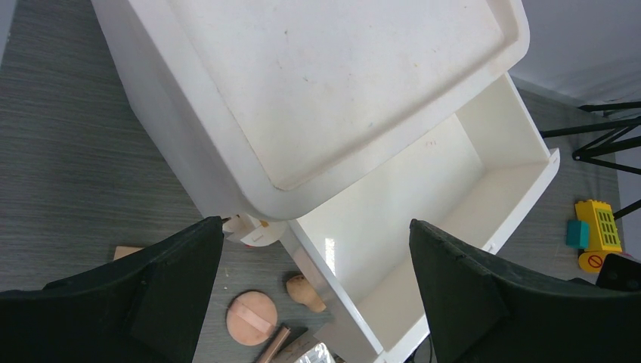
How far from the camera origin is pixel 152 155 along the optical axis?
1.212ft

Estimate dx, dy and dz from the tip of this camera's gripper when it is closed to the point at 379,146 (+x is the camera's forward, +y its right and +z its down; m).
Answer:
(0.043, 0.037, -0.040)

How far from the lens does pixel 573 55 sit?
586 millimetres

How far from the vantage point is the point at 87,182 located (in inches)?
13.42

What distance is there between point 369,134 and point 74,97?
13.17 inches

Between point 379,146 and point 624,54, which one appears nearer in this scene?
point 379,146

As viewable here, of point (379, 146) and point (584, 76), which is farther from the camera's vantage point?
point (584, 76)

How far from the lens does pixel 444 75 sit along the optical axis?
0.760 ft

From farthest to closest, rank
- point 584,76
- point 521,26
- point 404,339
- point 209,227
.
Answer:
1. point 584,76
2. point 521,26
3. point 404,339
4. point 209,227

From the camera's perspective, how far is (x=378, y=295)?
0.876 ft

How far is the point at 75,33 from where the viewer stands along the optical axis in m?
0.355

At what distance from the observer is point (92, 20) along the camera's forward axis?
0.364 metres

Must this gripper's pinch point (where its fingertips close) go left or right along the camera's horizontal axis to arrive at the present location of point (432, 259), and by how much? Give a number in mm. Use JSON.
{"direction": "right", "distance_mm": 43}

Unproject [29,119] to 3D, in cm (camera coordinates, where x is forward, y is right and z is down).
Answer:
(32.9, -29.6, -6.5)

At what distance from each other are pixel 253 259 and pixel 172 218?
0.346 ft

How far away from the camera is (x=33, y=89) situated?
33.4 centimetres

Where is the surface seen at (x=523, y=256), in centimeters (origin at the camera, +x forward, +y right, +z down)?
(58.6, 36.8, 13.2)

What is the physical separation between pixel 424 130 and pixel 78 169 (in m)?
0.346

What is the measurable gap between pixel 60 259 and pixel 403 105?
356 millimetres

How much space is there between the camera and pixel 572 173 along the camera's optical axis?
2.229 feet

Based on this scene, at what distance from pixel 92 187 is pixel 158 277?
1.051 ft

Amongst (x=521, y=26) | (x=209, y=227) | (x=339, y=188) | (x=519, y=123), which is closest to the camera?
(x=209, y=227)

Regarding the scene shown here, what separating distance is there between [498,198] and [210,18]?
0.276m

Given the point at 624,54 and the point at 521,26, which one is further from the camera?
the point at 624,54

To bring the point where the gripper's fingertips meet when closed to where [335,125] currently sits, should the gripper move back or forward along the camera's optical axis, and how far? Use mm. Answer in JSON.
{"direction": "forward", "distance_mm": 42}

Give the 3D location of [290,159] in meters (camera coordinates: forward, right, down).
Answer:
(0.178, -0.016, -0.013)

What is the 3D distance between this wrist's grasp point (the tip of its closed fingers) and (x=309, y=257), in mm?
54
